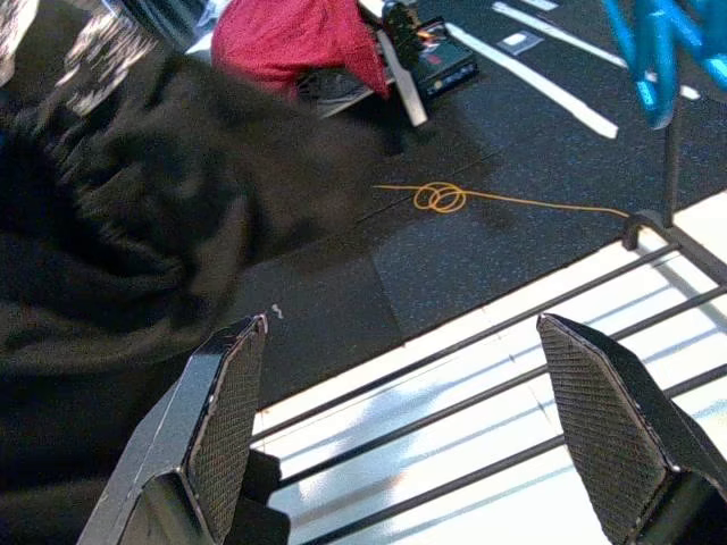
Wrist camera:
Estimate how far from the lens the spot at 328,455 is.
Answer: approximately 34.0 inches
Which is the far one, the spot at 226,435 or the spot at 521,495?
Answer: the spot at 521,495
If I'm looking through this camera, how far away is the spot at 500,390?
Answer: approximately 31.9 inches
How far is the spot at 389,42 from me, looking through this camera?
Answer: approximately 48.1 inches
